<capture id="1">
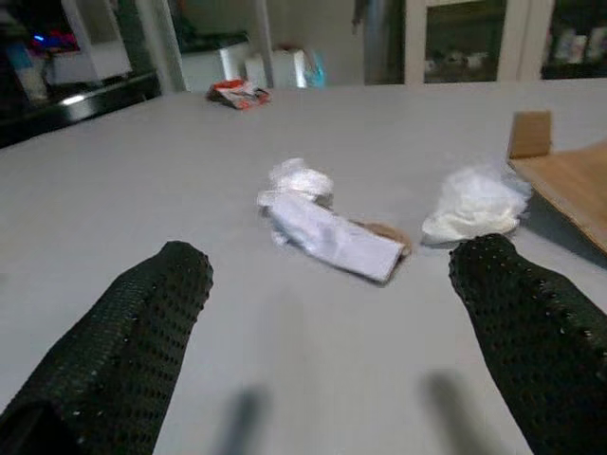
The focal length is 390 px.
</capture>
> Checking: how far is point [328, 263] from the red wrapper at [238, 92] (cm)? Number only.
51.3
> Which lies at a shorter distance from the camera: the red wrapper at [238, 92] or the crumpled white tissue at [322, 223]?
crumpled white tissue
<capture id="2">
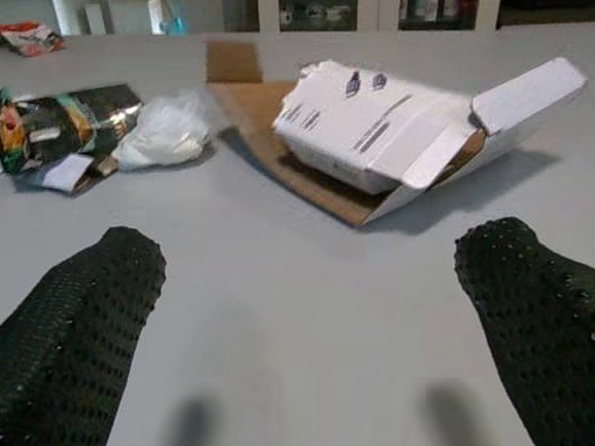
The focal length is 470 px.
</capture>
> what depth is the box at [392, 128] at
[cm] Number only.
23.0
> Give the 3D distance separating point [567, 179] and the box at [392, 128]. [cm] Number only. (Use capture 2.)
10.6
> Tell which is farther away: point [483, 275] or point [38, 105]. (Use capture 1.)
point [38, 105]
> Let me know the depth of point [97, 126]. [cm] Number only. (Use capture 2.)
28.8
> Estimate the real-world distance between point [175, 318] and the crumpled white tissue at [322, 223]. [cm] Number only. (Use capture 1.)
16.2
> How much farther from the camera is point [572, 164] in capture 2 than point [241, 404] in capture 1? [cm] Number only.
12.3
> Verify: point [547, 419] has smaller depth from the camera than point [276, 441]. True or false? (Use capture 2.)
True
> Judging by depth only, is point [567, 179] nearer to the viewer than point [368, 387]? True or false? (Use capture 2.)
False
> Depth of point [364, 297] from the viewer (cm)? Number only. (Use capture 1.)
19.5
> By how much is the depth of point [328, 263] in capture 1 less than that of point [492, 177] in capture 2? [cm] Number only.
4.1
